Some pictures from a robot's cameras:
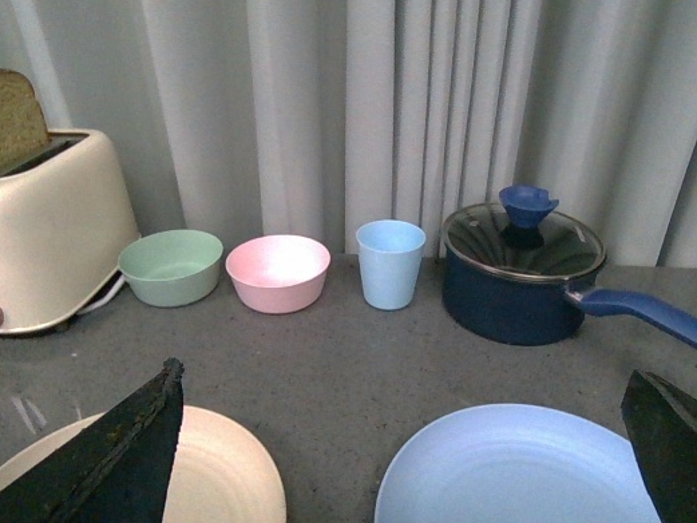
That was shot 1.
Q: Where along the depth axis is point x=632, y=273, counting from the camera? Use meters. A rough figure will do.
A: 0.66 m
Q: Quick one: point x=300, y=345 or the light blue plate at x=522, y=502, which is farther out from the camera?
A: Point x=300, y=345
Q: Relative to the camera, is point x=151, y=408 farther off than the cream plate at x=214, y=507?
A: Nope
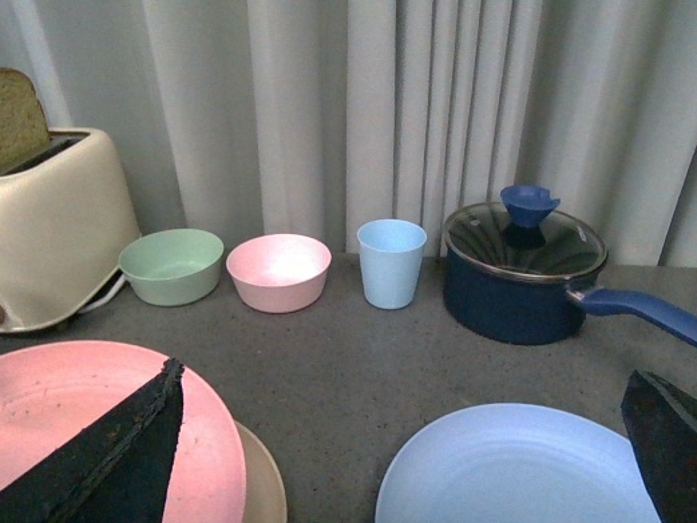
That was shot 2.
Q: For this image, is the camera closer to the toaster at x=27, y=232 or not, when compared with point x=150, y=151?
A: Yep
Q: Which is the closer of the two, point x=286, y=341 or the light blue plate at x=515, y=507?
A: The light blue plate at x=515, y=507
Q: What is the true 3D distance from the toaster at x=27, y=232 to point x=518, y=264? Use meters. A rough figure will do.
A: 0.46 m
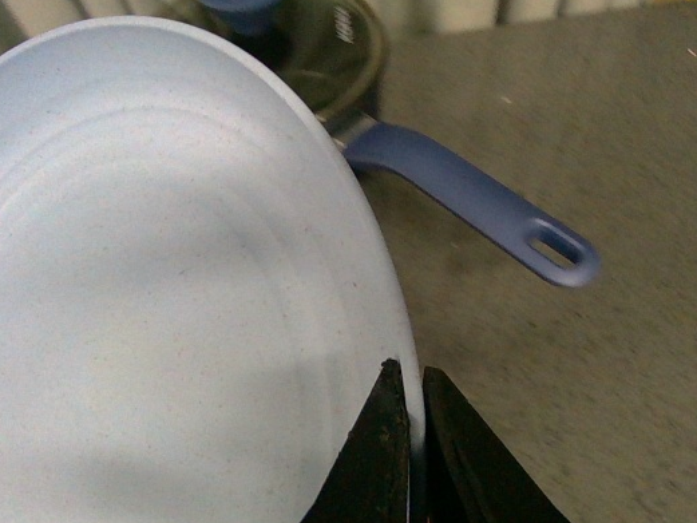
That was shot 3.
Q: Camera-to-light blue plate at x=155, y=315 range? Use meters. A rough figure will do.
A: 0.14 m
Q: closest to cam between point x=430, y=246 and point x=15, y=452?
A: Point x=15, y=452
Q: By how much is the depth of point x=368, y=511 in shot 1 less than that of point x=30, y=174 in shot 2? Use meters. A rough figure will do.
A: 0.12 m
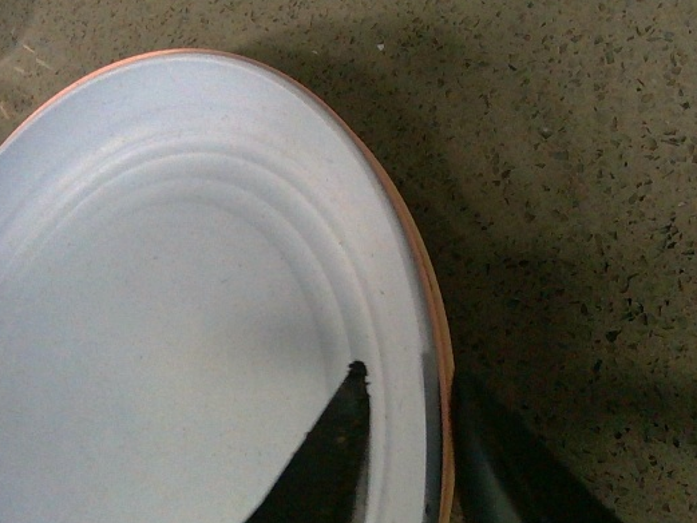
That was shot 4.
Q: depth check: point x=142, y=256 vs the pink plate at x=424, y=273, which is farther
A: Point x=142, y=256
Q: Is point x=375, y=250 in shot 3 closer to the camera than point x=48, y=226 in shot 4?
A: Yep
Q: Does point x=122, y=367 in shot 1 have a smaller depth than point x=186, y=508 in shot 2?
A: Nope
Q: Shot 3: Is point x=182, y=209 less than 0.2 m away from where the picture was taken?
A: Yep
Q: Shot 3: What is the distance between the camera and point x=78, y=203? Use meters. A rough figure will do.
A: 0.16 m
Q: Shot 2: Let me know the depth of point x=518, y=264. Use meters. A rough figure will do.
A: 0.51 m
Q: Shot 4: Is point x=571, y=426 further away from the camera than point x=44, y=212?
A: Nope
